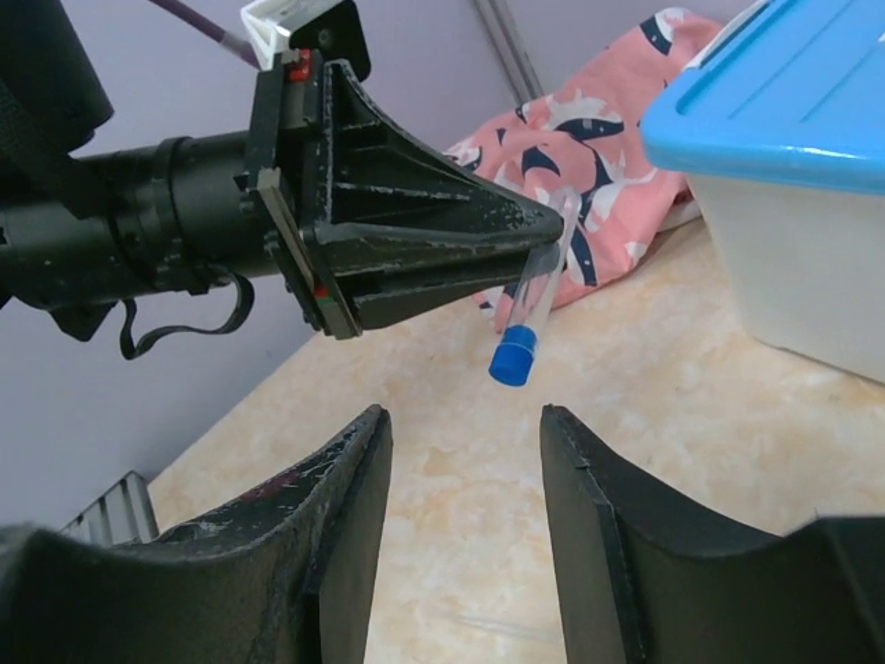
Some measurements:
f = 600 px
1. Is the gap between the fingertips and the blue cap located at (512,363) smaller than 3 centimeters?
No.
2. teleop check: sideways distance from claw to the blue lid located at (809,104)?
16.6 centimeters to the right.
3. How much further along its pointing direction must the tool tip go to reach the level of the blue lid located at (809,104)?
Approx. 19.7 centimeters.
